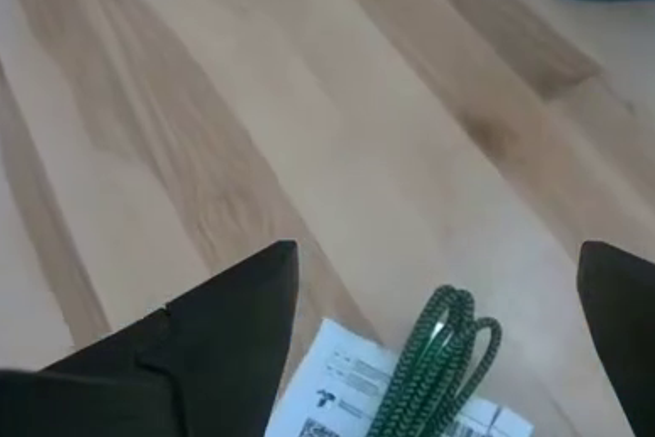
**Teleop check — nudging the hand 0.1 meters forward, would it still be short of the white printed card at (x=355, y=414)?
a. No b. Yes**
a

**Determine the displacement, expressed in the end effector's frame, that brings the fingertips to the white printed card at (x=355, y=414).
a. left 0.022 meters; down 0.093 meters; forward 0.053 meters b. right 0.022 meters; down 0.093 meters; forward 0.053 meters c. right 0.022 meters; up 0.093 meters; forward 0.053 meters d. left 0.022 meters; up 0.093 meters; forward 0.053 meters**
a

